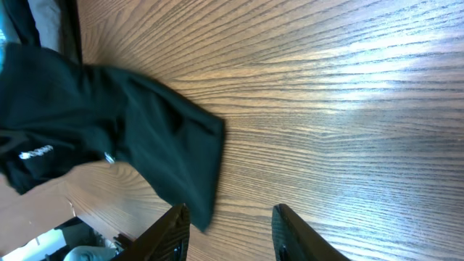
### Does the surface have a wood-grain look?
Yes, it has visible wood grain.

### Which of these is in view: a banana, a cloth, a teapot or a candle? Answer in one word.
Cloth

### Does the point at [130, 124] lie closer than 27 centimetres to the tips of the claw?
No

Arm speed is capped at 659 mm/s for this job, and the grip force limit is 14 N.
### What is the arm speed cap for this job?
659 mm/s

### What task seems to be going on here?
Handling or folding dark cloth

